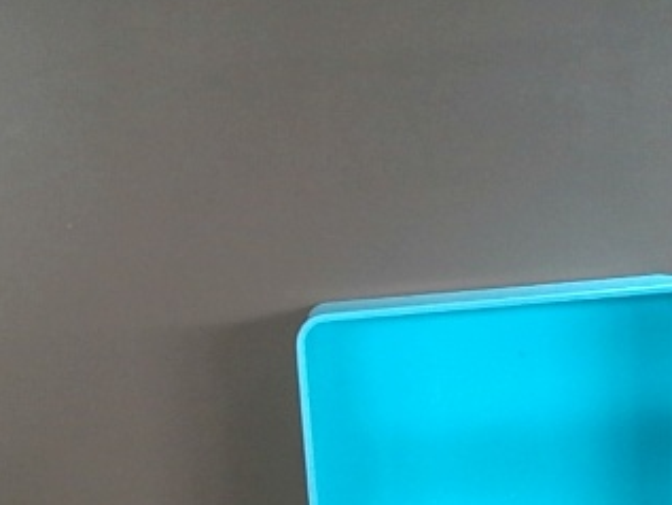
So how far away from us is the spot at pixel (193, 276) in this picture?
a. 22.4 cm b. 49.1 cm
b. 49.1 cm
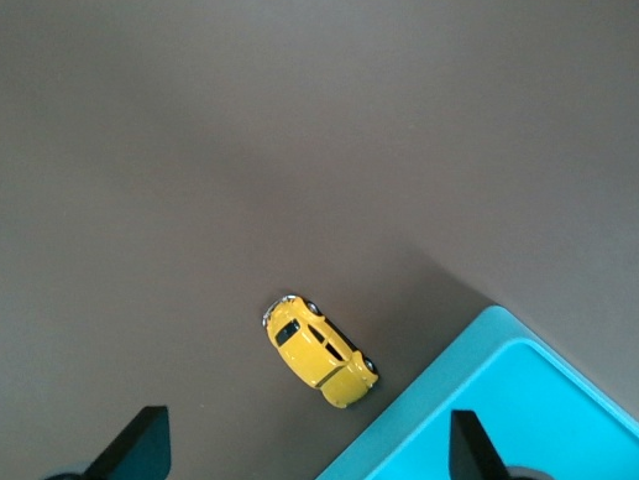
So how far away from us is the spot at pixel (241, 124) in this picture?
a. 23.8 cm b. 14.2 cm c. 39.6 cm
c. 39.6 cm
